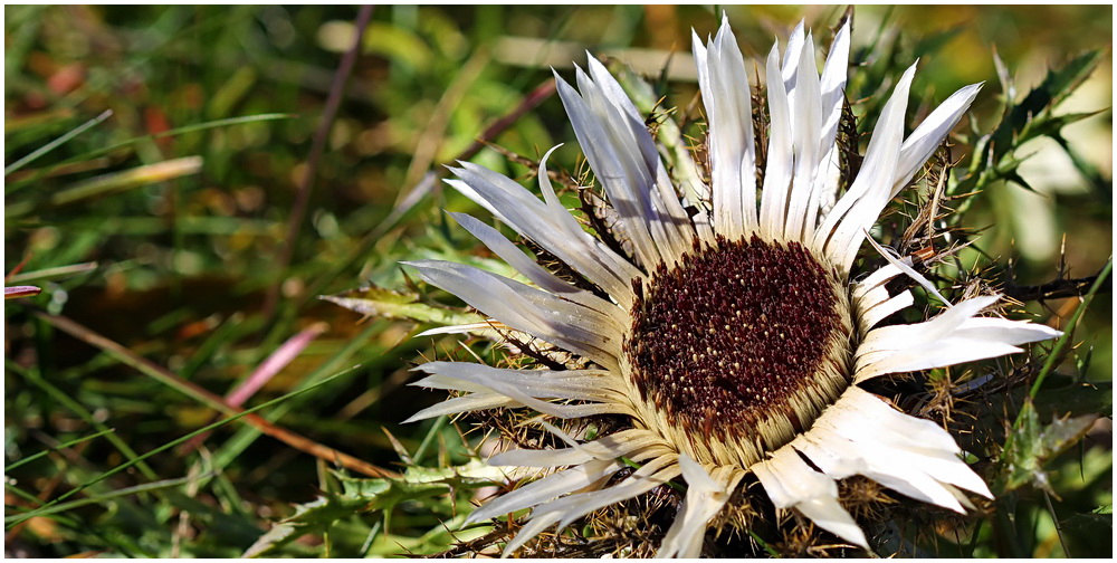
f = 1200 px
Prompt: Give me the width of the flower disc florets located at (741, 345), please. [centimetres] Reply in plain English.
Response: The real-world width of the flower disc florets located at (741, 345) is close to 3.2 cm.

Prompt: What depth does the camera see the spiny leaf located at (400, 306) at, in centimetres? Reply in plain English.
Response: The range from the camera to the spiny leaf located at (400, 306) is 19.0 cm.

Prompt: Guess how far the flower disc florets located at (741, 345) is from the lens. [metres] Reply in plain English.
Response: The z-distance from the camera to the flower disc florets located at (741, 345) is 0.165 m.

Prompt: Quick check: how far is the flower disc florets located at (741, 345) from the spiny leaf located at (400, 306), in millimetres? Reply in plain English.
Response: From the flower disc florets located at (741, 345) to the spiny leaf located at (400, 306) it is 57 mm.

